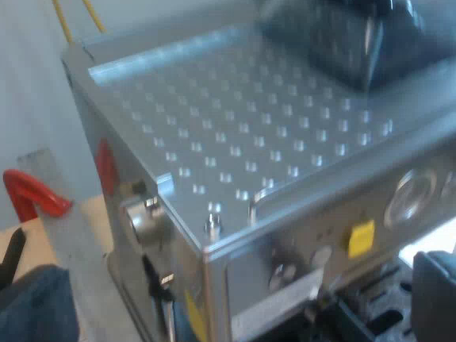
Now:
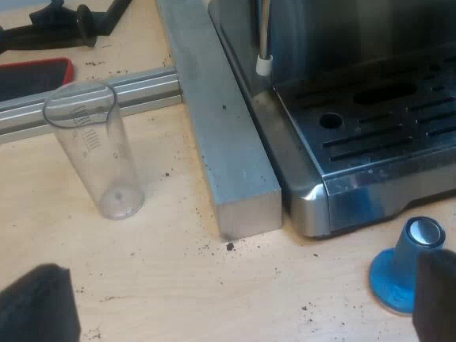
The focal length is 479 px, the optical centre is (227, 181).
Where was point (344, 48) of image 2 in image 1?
hidden
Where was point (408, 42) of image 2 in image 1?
hidden
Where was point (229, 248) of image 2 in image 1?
out of view
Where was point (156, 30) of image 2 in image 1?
hidden
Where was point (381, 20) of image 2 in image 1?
hidden
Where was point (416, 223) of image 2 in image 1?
out of view
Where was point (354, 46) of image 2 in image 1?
hidden
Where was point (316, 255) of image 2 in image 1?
out of view
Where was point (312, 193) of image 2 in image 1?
out of view
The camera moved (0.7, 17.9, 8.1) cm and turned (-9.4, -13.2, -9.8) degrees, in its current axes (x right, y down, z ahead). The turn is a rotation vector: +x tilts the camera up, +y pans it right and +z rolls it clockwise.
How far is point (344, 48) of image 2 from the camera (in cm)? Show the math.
Match in image 1: hidden, so can't triangulate
Depth ≈ 41.9 cm
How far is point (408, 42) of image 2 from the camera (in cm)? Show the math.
Match in image 1: hidden, so can't triangulate
Depth ≈ 43.2 cm
